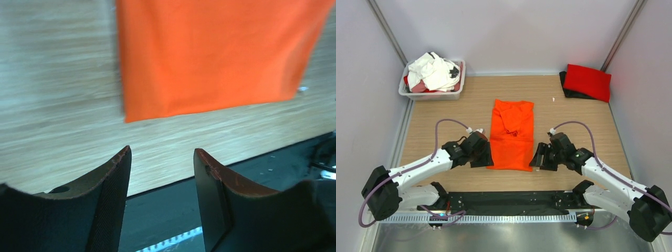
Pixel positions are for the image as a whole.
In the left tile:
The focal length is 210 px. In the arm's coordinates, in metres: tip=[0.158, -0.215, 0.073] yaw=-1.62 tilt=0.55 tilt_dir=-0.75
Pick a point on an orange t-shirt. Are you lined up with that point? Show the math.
Orange t-shirt: pixel (210, 52)
Going straight down, the gripper lands at: (141, 120)
Gap right in the image ≈ 0.064 m
Gap up in the image ≈ 0.061 m
Image right, in the arm's axes = (cos(yaw), sin(yaw)) = (cos(-1.62), sin(-1.62)) = (-0.049, -0.999)
Image up, in the arm's axes = (-sin(yaw), cos(yaw)) = (0.999, -0.049)
Move = gap right × image right + gap up × image up = 0.064 × (-0.049, -0.999) + 0.061 × (0.999, -0.049) = (0.058, -0.067) m
Goal = tip + move = (0.158, -0.215) + (0.058, -0.067) = (0.216, -0.282) m
Length of the move = √(0.058² + (-0.067)²) = 0.089 m
Lined up (within 0.02 m)? 0.089 ≥ 0.02, so no
